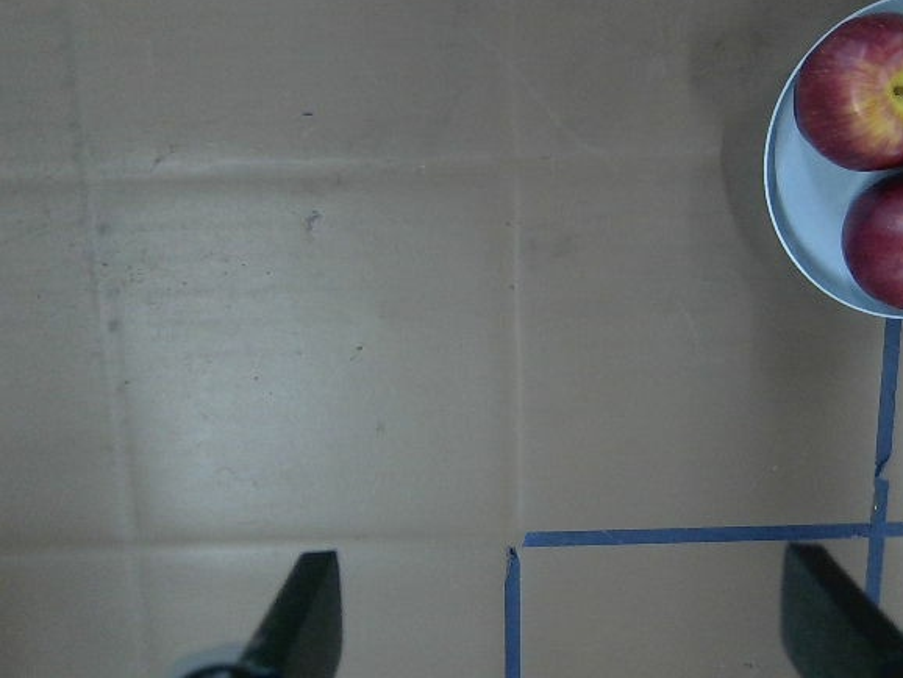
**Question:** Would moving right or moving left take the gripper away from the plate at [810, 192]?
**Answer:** left

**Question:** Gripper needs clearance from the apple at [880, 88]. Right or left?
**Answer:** left

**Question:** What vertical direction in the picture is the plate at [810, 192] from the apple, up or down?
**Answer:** down

